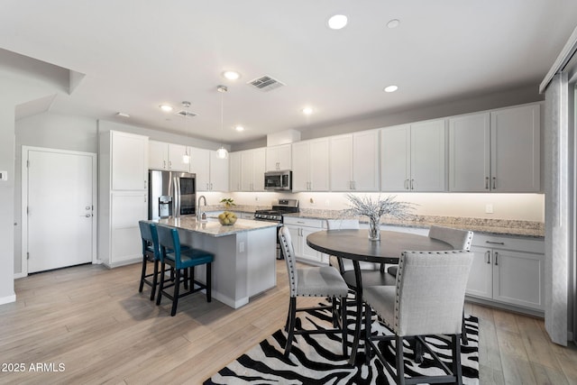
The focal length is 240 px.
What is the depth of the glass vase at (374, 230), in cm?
228.1
